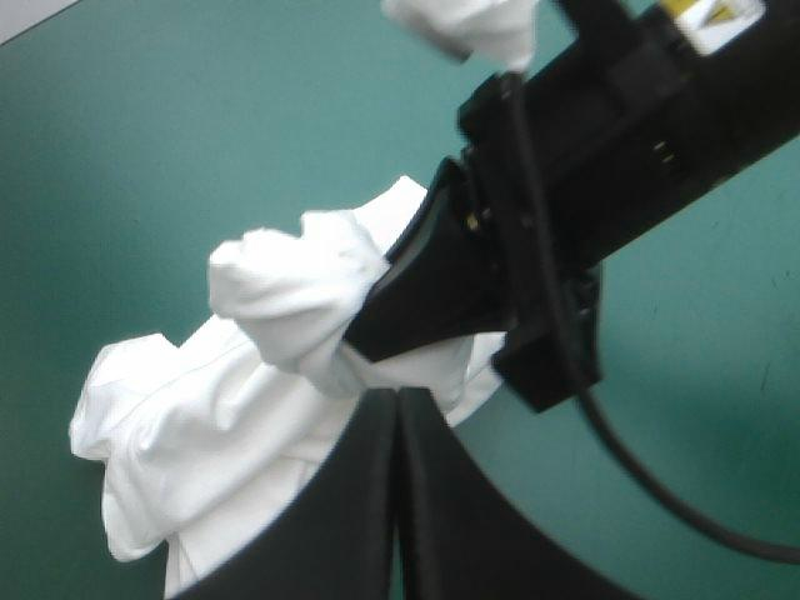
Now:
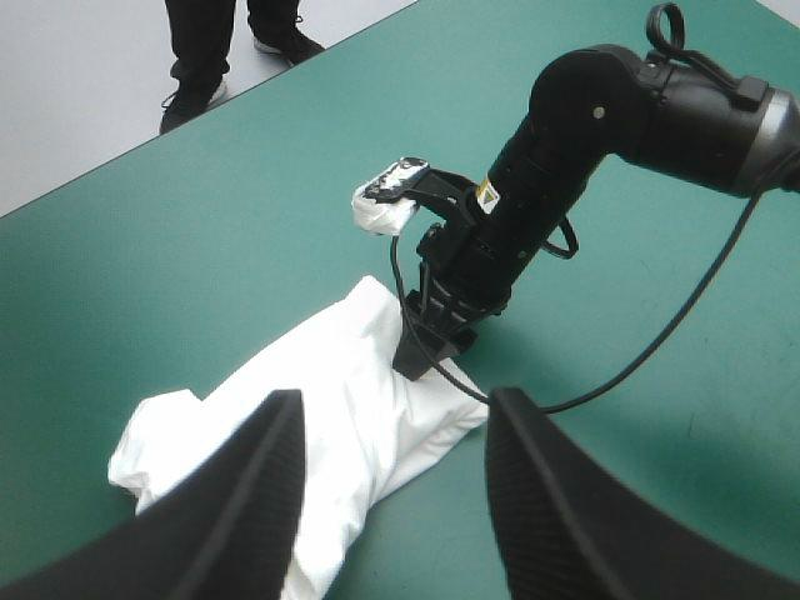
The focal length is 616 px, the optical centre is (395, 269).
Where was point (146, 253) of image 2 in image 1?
[99, 155]
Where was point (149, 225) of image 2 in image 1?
[101, 118]
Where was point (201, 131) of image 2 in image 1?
out of view
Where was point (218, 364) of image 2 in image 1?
[196, 300]
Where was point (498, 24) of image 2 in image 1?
out of view
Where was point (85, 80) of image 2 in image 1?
out of view
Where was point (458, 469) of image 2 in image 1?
[489, 433]
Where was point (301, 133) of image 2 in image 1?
out of view
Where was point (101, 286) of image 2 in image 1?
[45, 198]
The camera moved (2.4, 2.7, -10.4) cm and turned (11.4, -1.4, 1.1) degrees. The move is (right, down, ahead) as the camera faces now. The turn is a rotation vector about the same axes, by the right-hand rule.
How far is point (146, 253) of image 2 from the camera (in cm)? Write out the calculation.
Match in image 1: (99, 155)
Lens distortion: small
Corrected for the turn = (99, 155) rotated by (-11.4, 1.4, -1.1) degrees = (121, 285)
Parallax in y = 285 - 253 = 32 px
Pixels from centre = 285 - 269 = 16 px
Depth = (focal length × move down - pixels from centre × move ahead) / parallax = (616 × 2.7 - 16 × (-10.4)) / 32 = (1663.2 - (-166.4)) / 32 = 1829.6 / 32 = 57.2 cm
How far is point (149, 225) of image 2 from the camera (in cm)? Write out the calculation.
Match in image 1: (101, 118)
Lens distortion: small
Corrected for the turn = (101, 118) rotated by (-11.4, 1.4, -1.1) degrees = (125, 250)
Parallax in y = 250 - 225 = 25 px
Pixels from centre = 250 - 269 = -19 px
Depth = (focal length × move down - pixels from centre × move ahead) / parallax = (616 × 2.7 - (-19) × (-10.4)) / 25 = (1663.2 - 197.6) / 25 = 1465.6 / 25 = 58.6 cm
